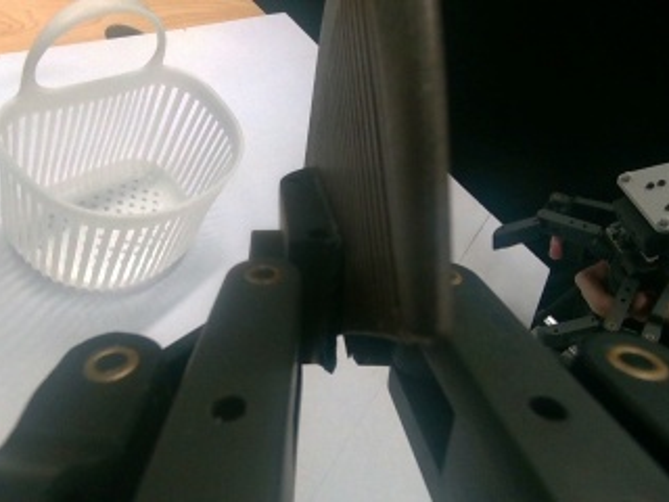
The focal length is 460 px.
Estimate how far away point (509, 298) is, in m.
0.510
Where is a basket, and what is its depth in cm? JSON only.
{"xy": [120, 145], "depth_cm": 32.2}
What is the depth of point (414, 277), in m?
0.064
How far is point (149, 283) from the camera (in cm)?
30.6
